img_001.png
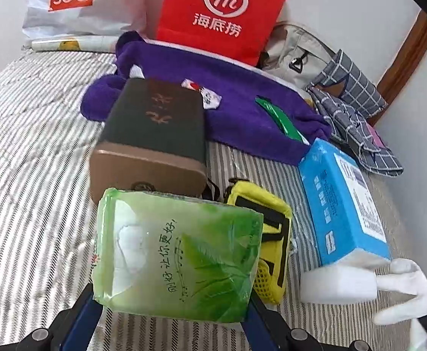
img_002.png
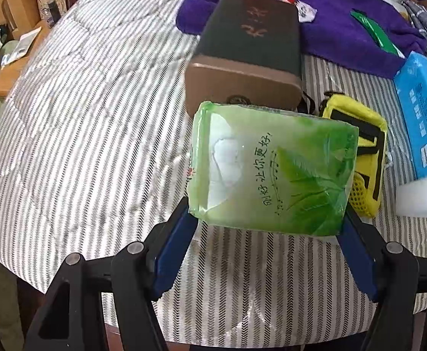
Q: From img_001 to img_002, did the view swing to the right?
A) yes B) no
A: B)
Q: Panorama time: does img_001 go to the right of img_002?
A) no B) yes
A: B)
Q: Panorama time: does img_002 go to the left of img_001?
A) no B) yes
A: B)
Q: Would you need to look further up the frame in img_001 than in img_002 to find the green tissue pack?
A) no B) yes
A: A)
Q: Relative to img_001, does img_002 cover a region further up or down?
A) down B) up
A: A)
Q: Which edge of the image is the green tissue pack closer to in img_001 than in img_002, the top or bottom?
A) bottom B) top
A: A)
